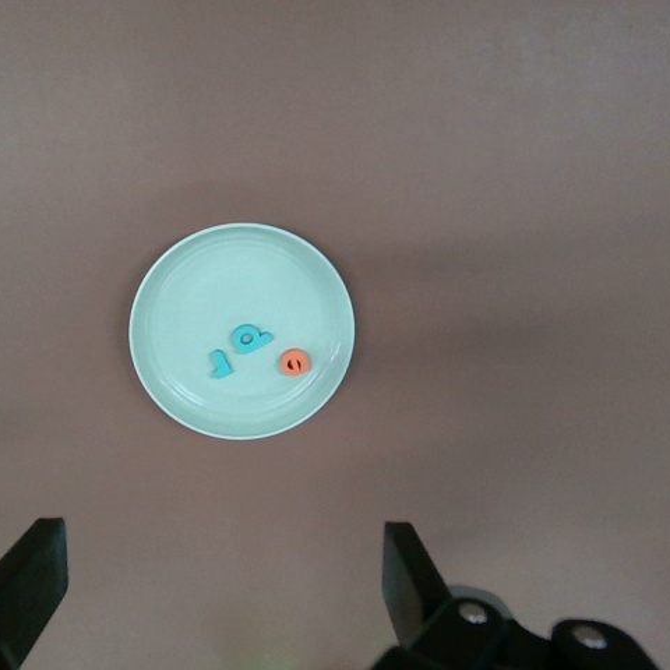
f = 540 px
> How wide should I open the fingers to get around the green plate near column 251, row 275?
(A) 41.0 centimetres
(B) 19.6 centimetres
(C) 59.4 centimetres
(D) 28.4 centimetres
B
